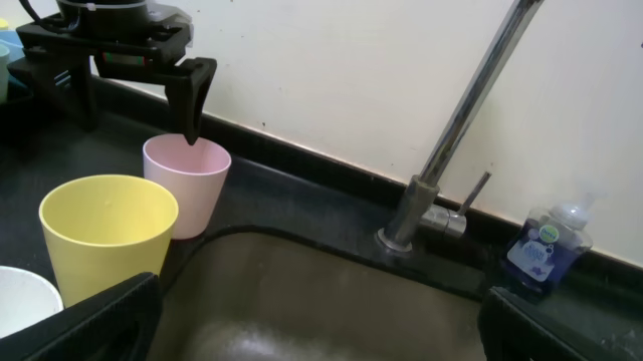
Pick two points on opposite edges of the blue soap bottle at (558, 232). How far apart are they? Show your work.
Actual size ≈ 14.8 cm
Endpoints: (516, 278), (592, 195)
Size in pixels = √((592 - 516)² + (278 - 195)²) = 113 px
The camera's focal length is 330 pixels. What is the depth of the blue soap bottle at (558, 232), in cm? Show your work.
Depth = focal length · actual size / size in pixels = 330 · 14.8 / 113 = 43.2 cm
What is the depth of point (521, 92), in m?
0.445
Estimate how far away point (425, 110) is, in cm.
47.0
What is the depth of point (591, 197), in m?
0.432
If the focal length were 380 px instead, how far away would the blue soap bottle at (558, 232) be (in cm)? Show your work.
Depth = focal length · actual size / size in pixels = 380 · 14.8 / 113 = 49.8 cm
